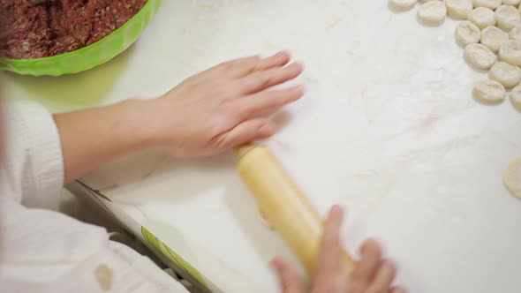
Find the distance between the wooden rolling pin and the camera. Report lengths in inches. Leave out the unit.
32.2
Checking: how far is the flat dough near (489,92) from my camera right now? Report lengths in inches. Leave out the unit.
35.6
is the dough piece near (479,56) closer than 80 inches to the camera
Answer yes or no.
yes
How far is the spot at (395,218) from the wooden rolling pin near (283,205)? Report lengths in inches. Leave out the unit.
5.1
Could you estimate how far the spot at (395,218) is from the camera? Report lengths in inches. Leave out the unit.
33.6
